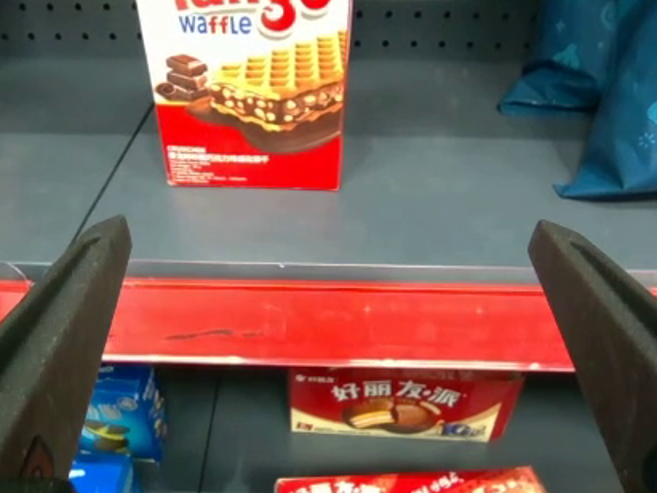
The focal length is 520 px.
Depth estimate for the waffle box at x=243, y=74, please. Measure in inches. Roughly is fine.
about 11in
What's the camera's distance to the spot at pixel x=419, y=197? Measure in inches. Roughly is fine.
about 12in
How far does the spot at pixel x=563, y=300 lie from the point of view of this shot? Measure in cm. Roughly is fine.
about 11cm
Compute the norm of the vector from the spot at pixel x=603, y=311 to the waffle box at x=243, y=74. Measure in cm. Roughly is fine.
about 22cm
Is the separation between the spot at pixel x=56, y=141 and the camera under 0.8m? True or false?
true
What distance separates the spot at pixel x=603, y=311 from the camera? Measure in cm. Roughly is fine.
about 10cm
